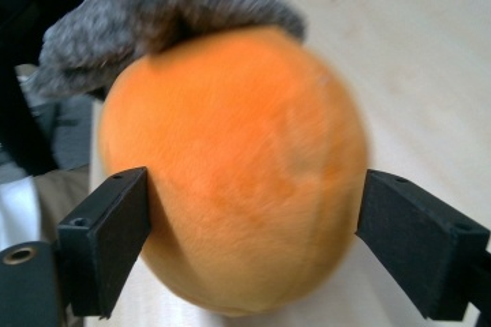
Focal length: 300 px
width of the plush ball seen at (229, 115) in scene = 7.2cm.
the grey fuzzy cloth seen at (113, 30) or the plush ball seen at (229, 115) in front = The plush ball.
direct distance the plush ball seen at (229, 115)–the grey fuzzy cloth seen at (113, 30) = 8.0cm.
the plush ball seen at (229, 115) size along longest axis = 10.7cm.
